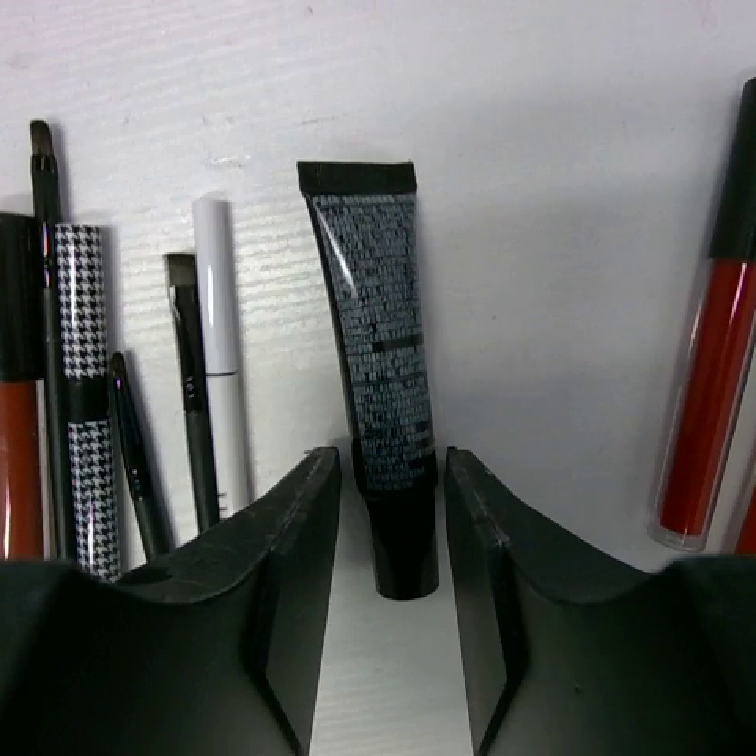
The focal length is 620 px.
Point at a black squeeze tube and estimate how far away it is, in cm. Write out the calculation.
Pixel: (381, 331)
Edges: (356, 163), (387, 597)
Size in the image = sqrt((387 - 356)**2 + (597 - 163)**2) = 435 px
Actual size ~ 9.7 cm
Distance = focal length * actual size / size in the image = 620 * 9.7 / 435 = 13.8 cm
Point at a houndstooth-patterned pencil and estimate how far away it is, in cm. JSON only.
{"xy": [85, 396], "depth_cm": 14.4}
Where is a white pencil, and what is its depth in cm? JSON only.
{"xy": [218, 363], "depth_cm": 14.7}
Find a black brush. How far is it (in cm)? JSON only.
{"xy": [188, 380], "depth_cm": 14.5}
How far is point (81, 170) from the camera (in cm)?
14.2
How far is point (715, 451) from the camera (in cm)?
13.7
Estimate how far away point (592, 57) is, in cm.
13.4
